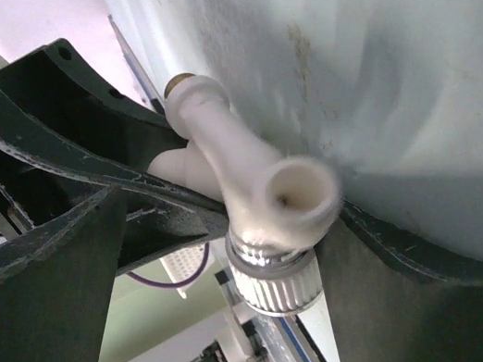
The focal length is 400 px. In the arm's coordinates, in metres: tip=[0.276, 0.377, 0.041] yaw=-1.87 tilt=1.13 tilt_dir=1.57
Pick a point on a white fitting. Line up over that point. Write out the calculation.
White fitting: pixel (278, 188)
Going straight down, the gripper lands at: (294, 152)
Gap right in the picture ≈ 0.018 m, after correcting for the viewing angle (in raw pixels, the point is left of the landing spot)
Gap up in the picture ≈ 0.038 m, after correcting for the viewing angle (in raw pixels, the point is below the landing spot)
Picture right, in the arm's axes = (cos(yaw), sin(yaw)) = (cos(-1.87), sin(-1.87)) = (-0.295, -0.956)
Picture up, in the arm's axes = (-sin(yaw), cos(yaw)) = (0.956, -0.295)
Move = gap right × picture right + gap up × picture up = 0.018 × (-0.295, -0.956) + 0.038 × (0.956, -0.295) = (0.031, -0.028) m
Target = tip + move = (0.276, 0.377) + (0.031, -0.028) = (0.307, 0.349) m
Distance to move = √(0.031² + (-0.028)²) = 0.042 m
Lined up before the move (within 0.02 m)? 0.042 ≥ 0.02, so no
